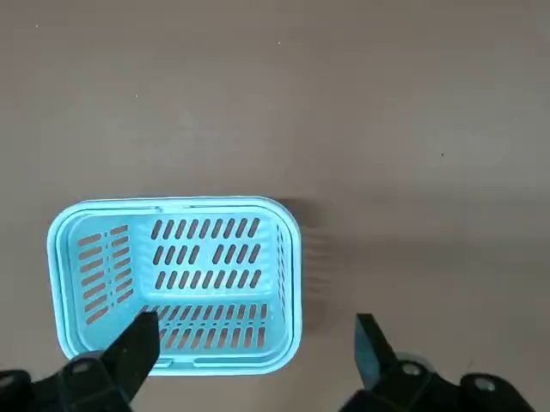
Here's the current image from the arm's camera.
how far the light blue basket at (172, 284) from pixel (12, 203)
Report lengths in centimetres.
about 32 cm
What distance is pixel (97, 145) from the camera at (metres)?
about 0.58 m
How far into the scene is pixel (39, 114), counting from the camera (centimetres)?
about 58 cm
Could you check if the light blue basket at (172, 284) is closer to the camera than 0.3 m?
no
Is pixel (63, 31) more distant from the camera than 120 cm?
no
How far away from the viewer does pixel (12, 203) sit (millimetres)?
about 599 mm
